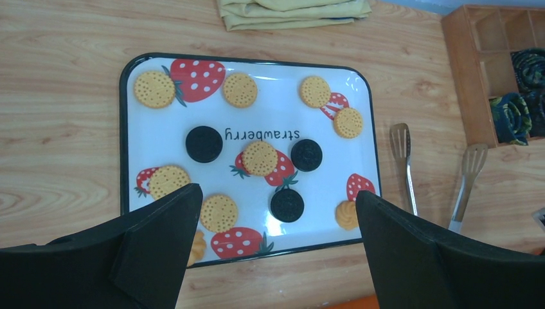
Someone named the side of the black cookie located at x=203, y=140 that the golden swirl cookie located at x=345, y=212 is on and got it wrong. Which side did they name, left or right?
left

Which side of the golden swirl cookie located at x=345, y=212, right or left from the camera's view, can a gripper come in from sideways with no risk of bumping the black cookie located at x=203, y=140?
right

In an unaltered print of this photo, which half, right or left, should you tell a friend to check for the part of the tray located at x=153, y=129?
left

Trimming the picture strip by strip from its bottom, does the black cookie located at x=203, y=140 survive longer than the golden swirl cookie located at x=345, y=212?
yes

